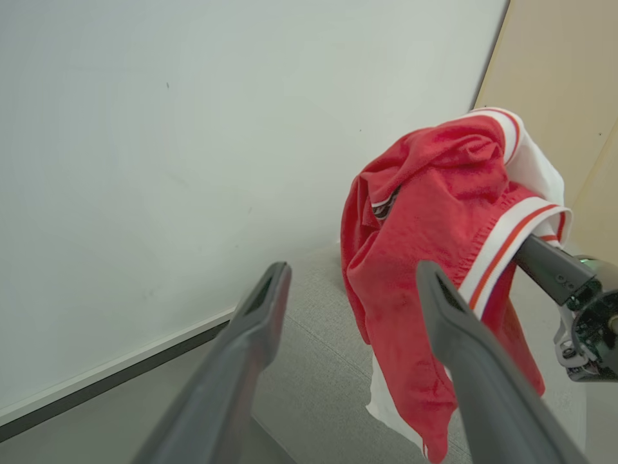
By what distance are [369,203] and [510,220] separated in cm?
8.1

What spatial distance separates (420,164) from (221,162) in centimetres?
56.6

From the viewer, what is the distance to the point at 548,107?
113.6cm

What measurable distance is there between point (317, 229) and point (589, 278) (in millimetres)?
882

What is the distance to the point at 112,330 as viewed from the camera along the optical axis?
2.120ft

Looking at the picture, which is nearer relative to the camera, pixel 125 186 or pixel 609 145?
pixel 125 186

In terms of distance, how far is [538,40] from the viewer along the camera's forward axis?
109.8 centimetres

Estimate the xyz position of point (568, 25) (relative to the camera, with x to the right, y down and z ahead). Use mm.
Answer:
(939, -758, 1025)

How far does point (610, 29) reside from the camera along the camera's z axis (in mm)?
960

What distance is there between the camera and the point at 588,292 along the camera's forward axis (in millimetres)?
152

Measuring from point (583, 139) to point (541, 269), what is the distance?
136.4 centimetres

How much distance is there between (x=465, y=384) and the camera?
6.8 centimetres

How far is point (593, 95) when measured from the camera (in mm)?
1043

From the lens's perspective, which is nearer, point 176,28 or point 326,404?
point 326,404

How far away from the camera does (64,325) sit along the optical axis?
0.572 m

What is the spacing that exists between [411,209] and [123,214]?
549 millimetres

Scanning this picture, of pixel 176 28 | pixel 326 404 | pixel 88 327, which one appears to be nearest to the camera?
pixel 326 404

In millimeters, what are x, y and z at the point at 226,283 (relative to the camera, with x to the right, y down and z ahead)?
(-208, 131, 826)

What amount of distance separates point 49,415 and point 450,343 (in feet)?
2.615

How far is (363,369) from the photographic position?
41.4 centimetres

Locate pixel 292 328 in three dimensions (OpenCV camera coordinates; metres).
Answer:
(-0.024, 0.147, 0.476)

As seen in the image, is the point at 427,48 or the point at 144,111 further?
the point at 427,48

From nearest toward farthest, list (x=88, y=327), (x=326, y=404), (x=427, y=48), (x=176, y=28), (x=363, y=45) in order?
(x=326, y=404), (x=176, y=28), (x=88, y=327), (x=363, y=45), (x=427, y=48)
